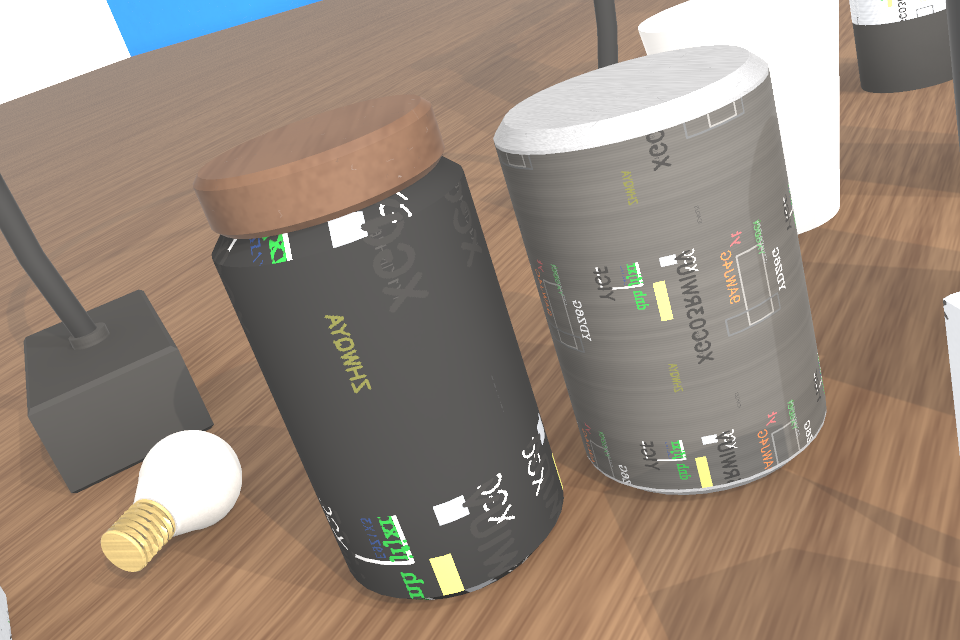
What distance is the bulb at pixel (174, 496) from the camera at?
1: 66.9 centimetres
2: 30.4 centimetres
2
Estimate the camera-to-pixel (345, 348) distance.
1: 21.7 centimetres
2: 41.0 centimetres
1
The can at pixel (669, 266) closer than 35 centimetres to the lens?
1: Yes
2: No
1
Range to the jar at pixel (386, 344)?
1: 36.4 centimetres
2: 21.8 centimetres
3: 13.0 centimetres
2
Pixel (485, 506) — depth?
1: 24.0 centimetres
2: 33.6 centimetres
1
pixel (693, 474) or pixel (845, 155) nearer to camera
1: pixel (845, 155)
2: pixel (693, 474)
2
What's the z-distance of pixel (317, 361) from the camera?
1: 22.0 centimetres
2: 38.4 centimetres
1
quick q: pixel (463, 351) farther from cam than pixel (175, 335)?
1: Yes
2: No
2
